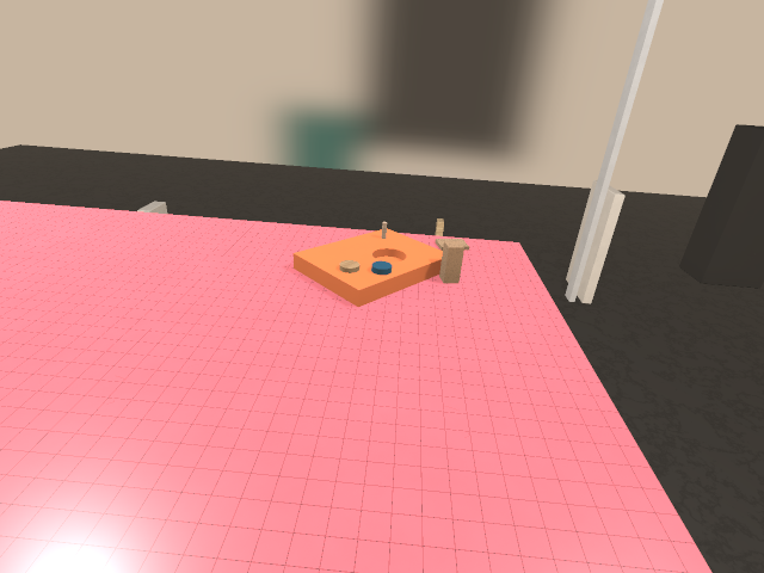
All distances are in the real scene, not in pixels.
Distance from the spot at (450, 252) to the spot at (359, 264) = 133 millimeters
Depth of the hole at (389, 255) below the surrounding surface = 13 millimeters
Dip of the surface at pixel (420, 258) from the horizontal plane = 0 degrees
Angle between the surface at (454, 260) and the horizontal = 90 degrees
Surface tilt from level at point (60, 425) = 0 degrees
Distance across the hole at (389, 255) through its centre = 53 millimeters
